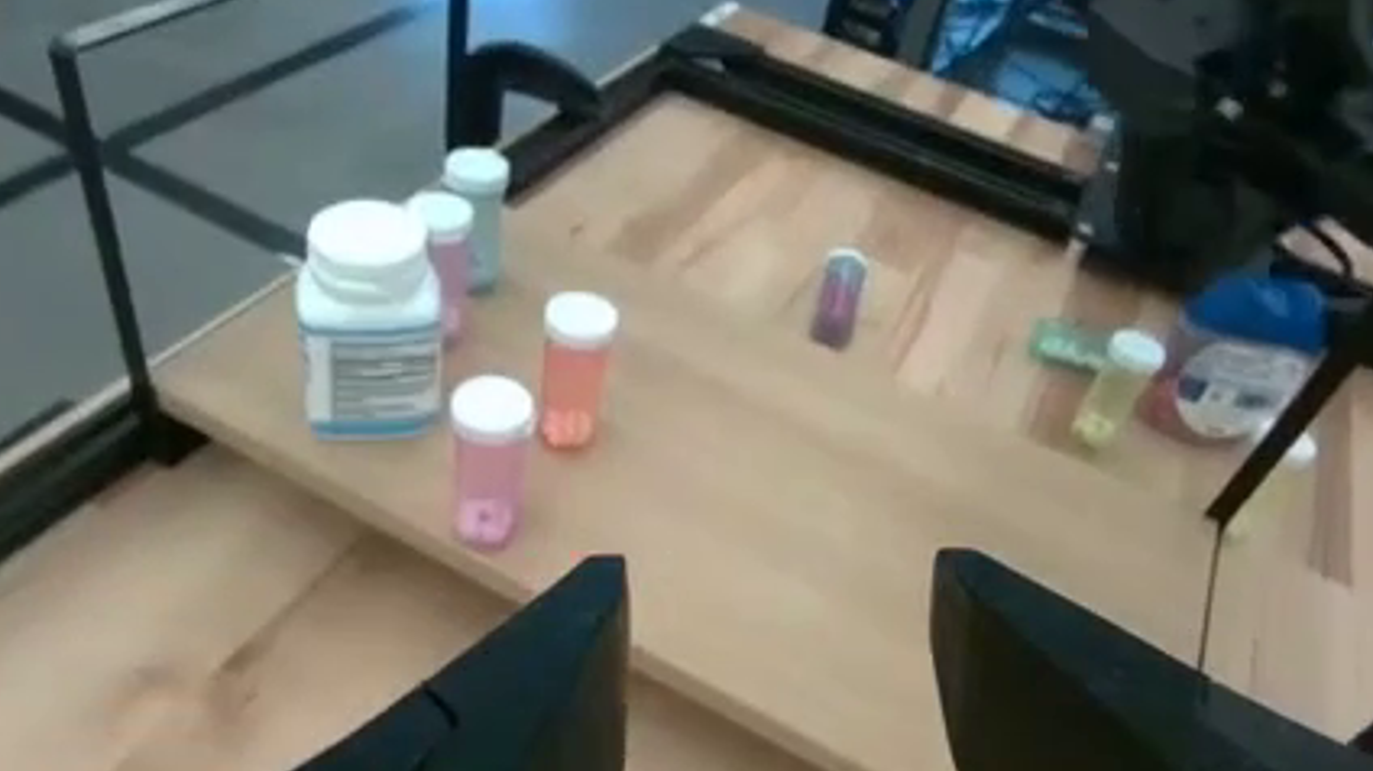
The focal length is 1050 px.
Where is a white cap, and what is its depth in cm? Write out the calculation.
Position in the image: (490, 403)
Edge pixels: (451, 409), (532, 409)
Size in pixels = 532 − 451 = 81 px
True size ≈ 2.5 cm
Depth = focal length × true size ÷ size in pixels = 1050 × 2.5 ÷ 81 = 32.4 cm
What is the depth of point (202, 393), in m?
0.402
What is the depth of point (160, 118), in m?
2.069
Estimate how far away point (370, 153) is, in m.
2.197
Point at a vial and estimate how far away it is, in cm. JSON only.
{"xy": [578, 312], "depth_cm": 37.9}
